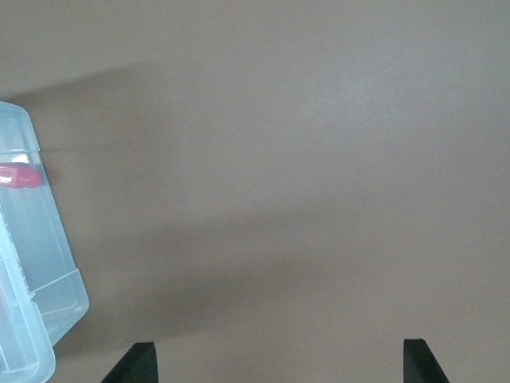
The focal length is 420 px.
Is the box at pixel column 23, row 295 within a radius of 90 centimetres around the gripper fingertips?
Yes
